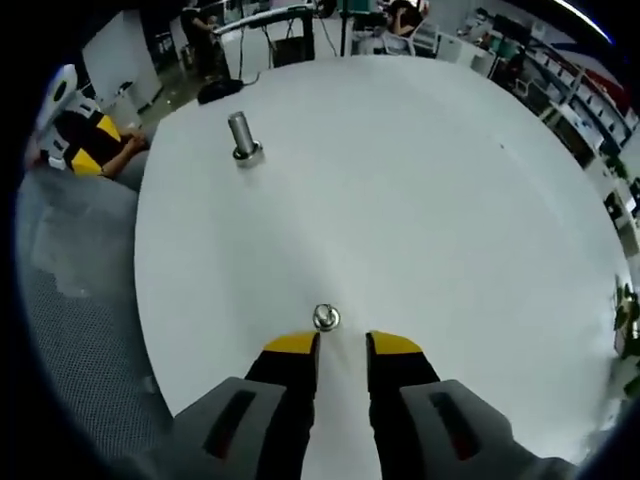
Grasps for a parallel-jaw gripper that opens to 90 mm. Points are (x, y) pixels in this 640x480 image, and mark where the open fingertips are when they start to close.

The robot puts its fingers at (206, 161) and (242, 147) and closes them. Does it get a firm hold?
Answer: No

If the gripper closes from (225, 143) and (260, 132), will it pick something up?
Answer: Yes

